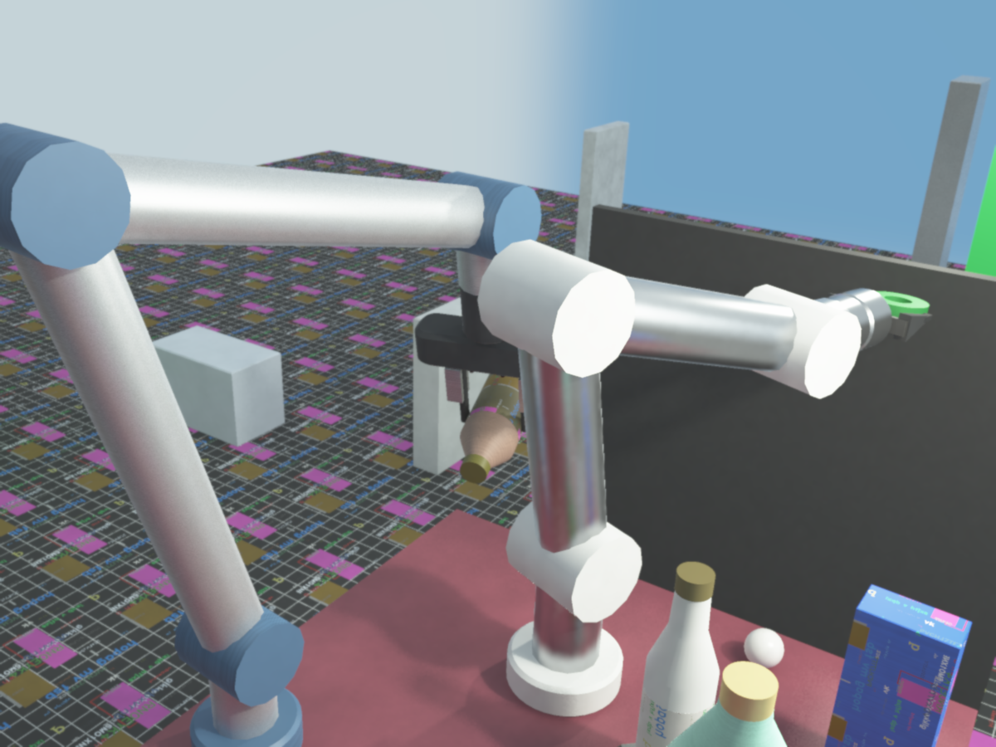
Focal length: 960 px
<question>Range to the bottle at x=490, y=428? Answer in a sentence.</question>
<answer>The bottle at x=490, y=428 sits 102 centimetres from the camera.</answer>
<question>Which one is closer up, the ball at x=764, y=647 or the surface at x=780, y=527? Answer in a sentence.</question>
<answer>Checking the ball at x=764, y=647 against the surface at x=780, y=527, the one with less depth is the ball at x=764, y=647.</answer>
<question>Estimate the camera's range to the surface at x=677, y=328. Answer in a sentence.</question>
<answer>The surface at x=677, y=328 sits 82 centimetres from the camera.</answer>
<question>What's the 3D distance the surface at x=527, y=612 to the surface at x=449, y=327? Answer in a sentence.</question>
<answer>In the real scene, the surface at x=527, y=612 and the surface at x=449, y=327 are separated by 33 centimetres, point to point.</answer>
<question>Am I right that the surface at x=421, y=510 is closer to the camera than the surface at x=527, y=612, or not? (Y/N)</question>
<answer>N</answer>
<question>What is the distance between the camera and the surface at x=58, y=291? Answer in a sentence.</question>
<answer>From where the picture was taken, the surface at x=58, y=291 is about 59 centimetres away.</answer>
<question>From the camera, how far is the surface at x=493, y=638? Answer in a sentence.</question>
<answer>Looking through the camera, the surface at x=493, y=638 is about 103 centimetres away.</answer>
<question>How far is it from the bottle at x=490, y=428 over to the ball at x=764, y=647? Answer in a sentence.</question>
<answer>The straight-line distance between the bottle at x=490, y=428 and the ball at x=764, y=647 is 36 centimetres.</answer>
